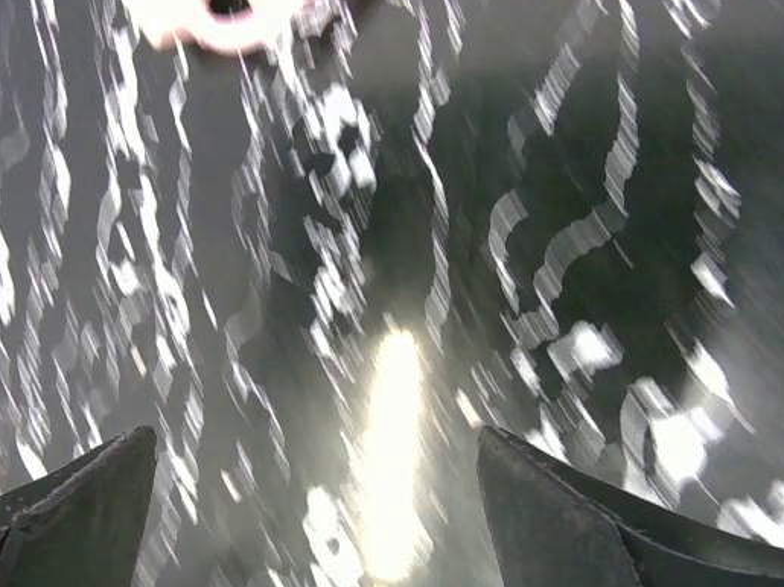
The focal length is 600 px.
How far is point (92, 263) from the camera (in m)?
0.351
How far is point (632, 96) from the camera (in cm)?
21.8
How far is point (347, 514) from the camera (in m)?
0.290
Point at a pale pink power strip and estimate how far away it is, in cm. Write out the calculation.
Position in the image: (168, 17)
Opposite edges: (137, 24), (288, 24)
Size in the image = 288 − 137 = 151 px
Actual size ≈ 7.4 cm
Distance from the camera = focal length × actual size ÷ size in the image = 600 × 7.4 ÷ 151 = 29.4 cm
